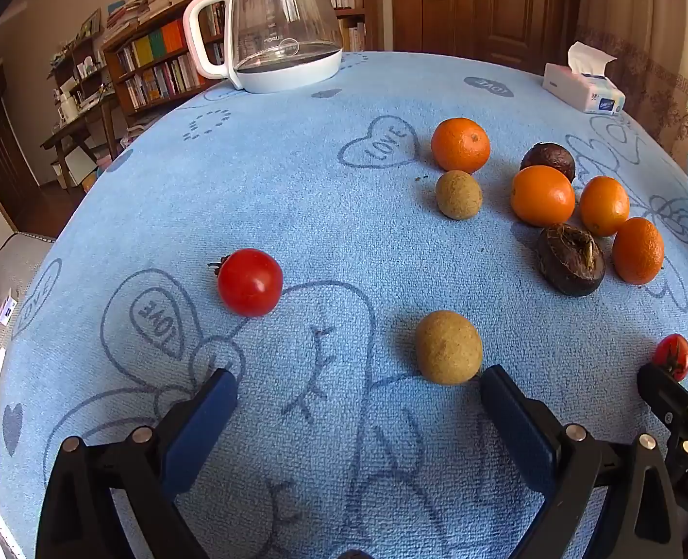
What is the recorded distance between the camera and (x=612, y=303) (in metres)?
0.113

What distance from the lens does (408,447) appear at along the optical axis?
91 millimetres

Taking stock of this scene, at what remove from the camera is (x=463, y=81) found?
0.299 metres

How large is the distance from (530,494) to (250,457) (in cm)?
10.4

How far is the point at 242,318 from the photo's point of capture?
130 millimetres

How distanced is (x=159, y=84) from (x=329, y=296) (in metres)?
1.898

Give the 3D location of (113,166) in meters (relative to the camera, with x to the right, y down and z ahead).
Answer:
(-0.250, -0.122, 0.232)

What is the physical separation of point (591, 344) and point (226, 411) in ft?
0.533

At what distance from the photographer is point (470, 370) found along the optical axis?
0.310 ft

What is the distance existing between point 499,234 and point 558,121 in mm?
235

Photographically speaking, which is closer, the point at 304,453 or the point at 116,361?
the point at 304,453

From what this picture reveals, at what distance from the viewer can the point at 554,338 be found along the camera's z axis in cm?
10.9

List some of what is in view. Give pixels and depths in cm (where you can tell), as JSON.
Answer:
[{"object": "tan round fruit", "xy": [449, 347], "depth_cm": 9.4}, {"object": "tissue box", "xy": [583, 86]}, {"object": "table", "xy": [313, 198], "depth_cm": 17.4}, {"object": "glass kettle", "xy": [284, 28]}, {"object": "smaller tan fruit", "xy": [459, 194], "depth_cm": 14.0}]

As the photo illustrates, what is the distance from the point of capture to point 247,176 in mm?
194

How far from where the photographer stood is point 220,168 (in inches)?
7.98

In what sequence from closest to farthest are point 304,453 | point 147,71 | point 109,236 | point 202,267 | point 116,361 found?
point 304,453, point 116,361, point 202,267, point 109,236, point 147,71

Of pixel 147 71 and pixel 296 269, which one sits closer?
pixel 296 269

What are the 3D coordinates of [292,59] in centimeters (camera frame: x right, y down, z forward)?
(-6.5, -26.1, 27.9)
